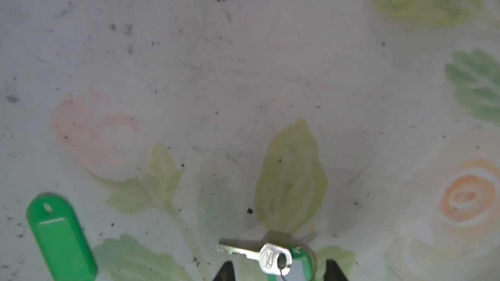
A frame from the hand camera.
What move in the plane perpendicular to the gripper's axis makes the tool tip face the green key tag at x=51, y=217 head-on, in millimeters? Just the number. Count left and down as positive.
(+108, -7)
How far is the green key tag at x=51, y=217 beyond where the jaws currently end, along the gripper axis, in millimeters? Just the number.
19
